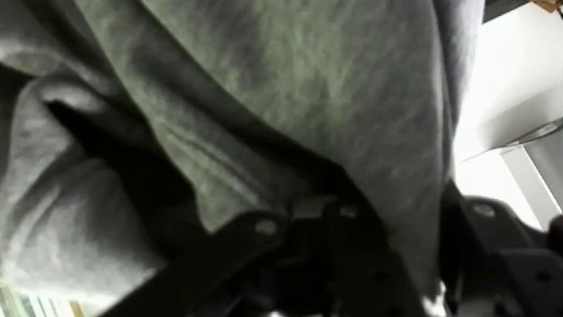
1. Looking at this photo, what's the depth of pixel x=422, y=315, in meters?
From the lens, pixel x=422, y=315 is about 0.089 m away.
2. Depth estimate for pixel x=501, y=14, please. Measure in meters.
Pixel x=501, y=14 lies at roughly 3.662 m from the camera.
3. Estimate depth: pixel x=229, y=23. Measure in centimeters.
Measured from the camera, pixel x=229, y=23 is 13.0 cm away.
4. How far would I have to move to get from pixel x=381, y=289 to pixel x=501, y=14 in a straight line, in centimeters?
Pixel x=381, y=289 and pixel x=501, y=14 sit about 393.3 cm from each other.
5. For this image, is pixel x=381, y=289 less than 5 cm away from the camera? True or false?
false
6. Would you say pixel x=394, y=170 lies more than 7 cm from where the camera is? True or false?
true
